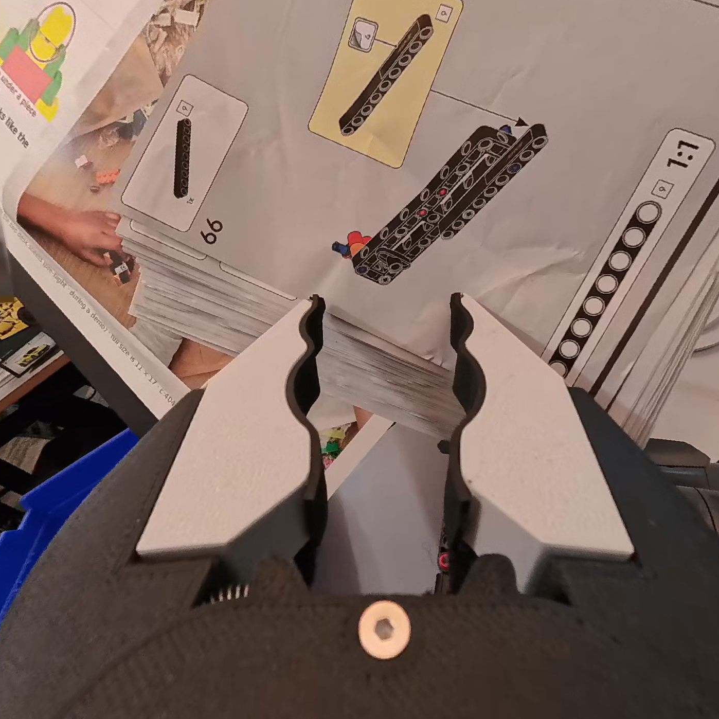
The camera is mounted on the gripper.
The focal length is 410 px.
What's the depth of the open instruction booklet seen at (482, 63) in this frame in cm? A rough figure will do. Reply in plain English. The depth of the open instruction booklet seen at (482, 63) is 12 centimeters.
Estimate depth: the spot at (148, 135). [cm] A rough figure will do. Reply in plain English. Measured from the camera, the spot at (148, 135) is 16 centimeters away.
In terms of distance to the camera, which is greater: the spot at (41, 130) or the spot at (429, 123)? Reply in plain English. Between the spot at (41, 130) and the spot at (429, 123), the one lying at greater depth is the spot at (41, 130).
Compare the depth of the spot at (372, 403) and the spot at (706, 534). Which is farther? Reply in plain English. Between the spot at (372, 403) and the spot at (706, 534), the one lying at greater depth is the spot at (372, 403).
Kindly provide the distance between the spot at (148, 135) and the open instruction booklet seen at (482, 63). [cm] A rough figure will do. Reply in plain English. Straight-line distance, the spot at (148, 135) to the open instruction booklet seen at (482, 63): 12 centimeters.
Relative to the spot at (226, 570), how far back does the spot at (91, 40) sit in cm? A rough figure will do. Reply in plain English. The depth gap between the spot at (226, 570) and the farther spot at (91, 40) is 13 centimeters.
